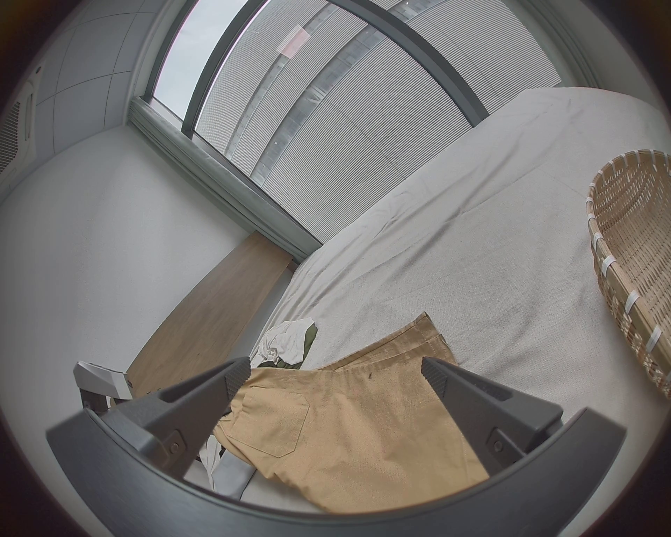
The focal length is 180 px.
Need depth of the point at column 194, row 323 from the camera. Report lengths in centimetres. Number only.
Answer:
81.3
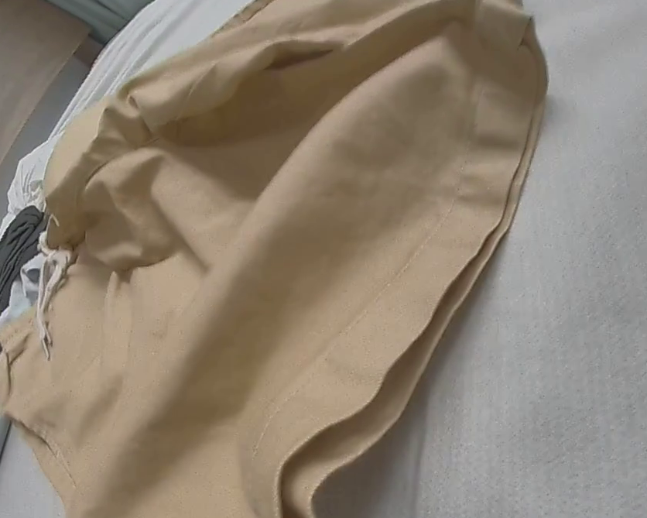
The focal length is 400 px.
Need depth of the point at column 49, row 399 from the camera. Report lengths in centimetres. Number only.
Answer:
25.1
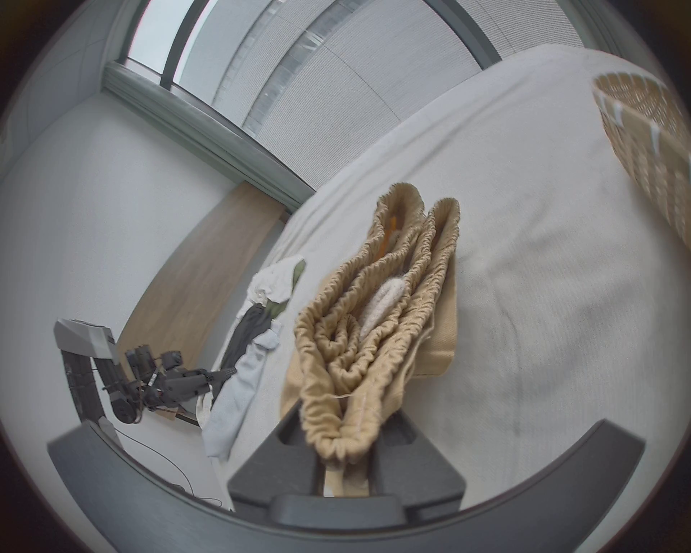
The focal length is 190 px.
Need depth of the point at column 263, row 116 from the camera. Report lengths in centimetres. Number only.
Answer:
94.6
